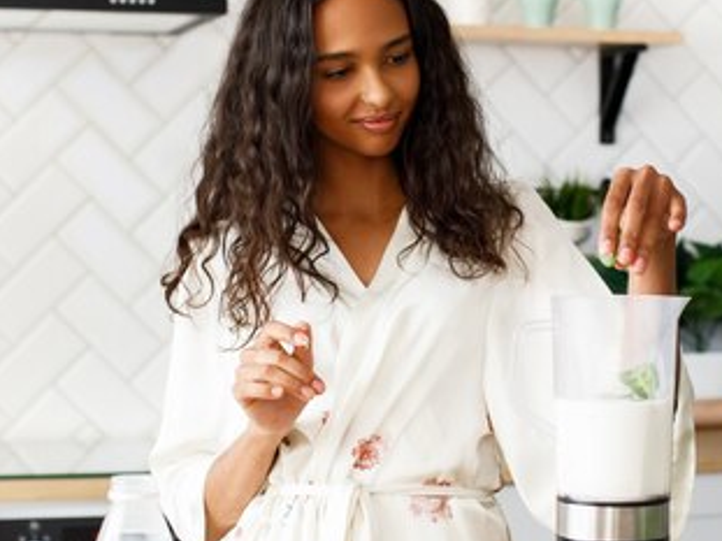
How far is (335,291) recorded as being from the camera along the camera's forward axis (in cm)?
237

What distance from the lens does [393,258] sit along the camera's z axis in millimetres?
2402

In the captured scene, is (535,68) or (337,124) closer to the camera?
(337,124)

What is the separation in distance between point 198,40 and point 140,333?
591mm

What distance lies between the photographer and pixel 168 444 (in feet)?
7.83

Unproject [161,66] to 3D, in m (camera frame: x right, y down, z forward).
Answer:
(-0.39, -0.40, 3.87)

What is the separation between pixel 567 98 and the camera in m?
4.11

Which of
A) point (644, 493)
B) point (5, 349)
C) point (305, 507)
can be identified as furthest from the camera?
point (5, 349)

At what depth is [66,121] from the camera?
12.6 ft

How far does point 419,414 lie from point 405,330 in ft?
0.33

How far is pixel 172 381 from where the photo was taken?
242 cm

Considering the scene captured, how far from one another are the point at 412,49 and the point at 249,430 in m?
0.53

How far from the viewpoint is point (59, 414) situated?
12.6 feet

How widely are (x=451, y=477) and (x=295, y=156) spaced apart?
432 millimetres

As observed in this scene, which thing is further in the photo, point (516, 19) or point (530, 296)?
point (516, 19)

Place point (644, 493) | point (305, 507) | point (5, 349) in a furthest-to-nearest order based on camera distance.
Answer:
point (5, 349)
point (305, 507)
point (644, 493)

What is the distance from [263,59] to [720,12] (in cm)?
207

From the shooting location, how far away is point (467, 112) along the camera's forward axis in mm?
2460

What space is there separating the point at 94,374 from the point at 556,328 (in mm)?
2162

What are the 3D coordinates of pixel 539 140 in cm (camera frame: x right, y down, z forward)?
(38, -27, 409)

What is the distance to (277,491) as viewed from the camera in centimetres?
234

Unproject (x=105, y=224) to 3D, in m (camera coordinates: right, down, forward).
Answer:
(-0.50, -0.09, 3.85)

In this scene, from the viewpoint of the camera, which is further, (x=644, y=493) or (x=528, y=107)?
(x=528, y=107)
